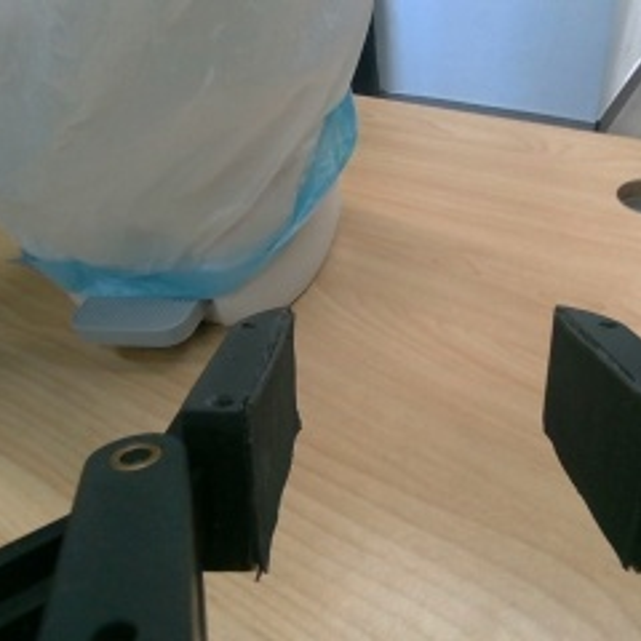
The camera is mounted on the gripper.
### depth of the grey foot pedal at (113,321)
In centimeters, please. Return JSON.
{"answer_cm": 29.6}

